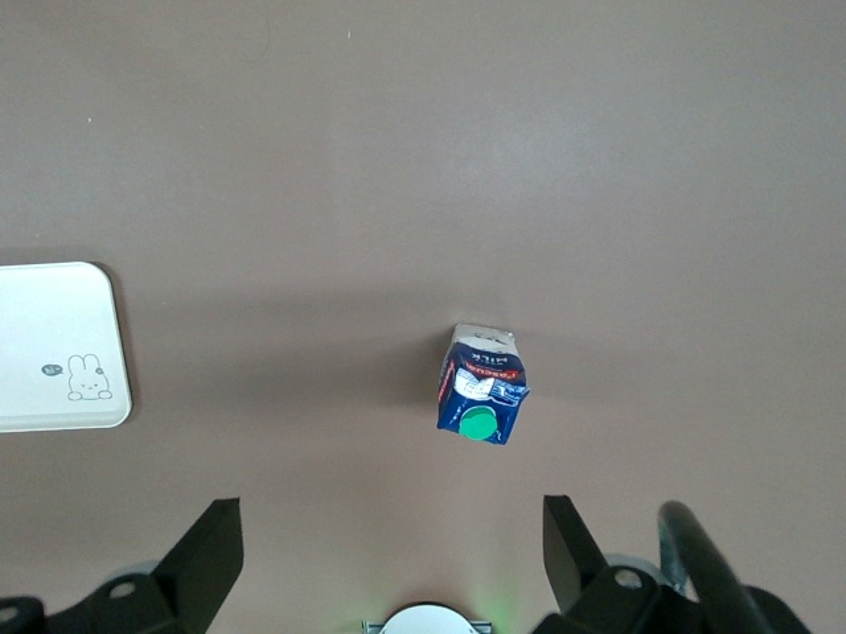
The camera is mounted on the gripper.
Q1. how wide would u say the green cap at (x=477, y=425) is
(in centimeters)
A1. 3.4 centimeters

